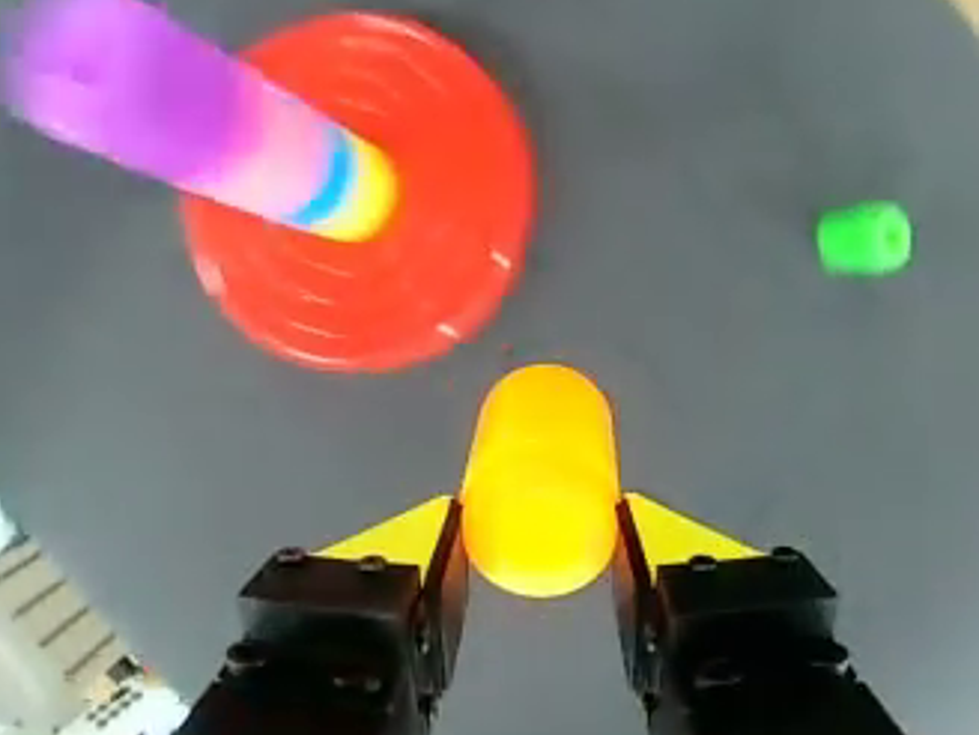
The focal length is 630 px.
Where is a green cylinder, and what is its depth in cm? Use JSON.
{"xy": [864, 234], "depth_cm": 27.2}
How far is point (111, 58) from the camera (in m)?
0.096
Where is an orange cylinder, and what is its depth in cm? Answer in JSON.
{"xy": [538, 479], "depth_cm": 10.7}
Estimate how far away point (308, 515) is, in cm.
30.3
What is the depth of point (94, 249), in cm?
29.1
